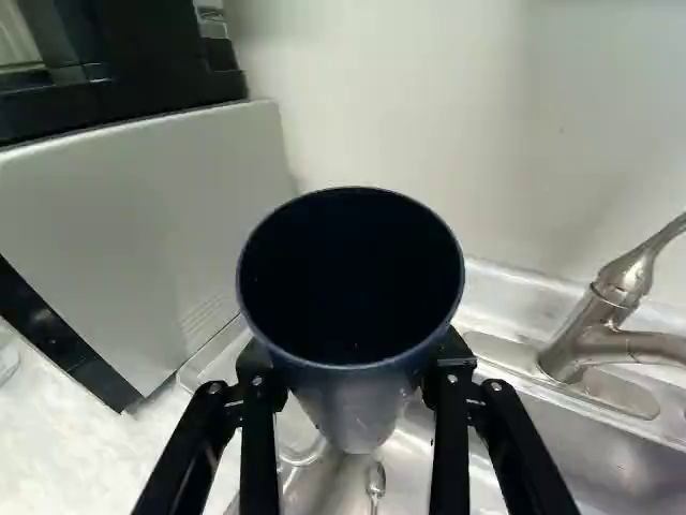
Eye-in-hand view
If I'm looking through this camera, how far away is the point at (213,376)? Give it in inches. 14.8 in
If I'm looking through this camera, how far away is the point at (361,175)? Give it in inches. 18.3 in
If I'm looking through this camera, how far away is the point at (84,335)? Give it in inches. 9.7 in
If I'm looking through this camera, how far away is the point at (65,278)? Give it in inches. 8.8 in
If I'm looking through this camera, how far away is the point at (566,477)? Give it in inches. 15.4 in
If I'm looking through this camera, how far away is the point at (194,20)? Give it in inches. 11.3 in
